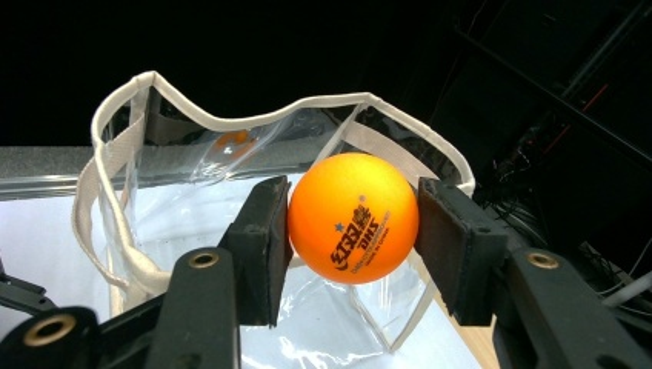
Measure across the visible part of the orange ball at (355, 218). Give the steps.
Actual size ≈ 3.6 cm
Edges: (288, 218), (417, 218)
Size in pixels = 417 - 288 = 129 px
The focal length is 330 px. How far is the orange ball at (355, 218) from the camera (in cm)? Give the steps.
Depth = focal length * actual size / size in pixels = 330 * 3.6 / 129 = 9.2 cm
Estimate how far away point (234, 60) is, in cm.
105.2
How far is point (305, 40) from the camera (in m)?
1.104
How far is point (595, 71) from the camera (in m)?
1.451
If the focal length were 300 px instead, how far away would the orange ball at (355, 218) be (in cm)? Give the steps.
Depth = focal length * actual size / size in pixels = 300 * 3.6 / 129 = 8.4 cm
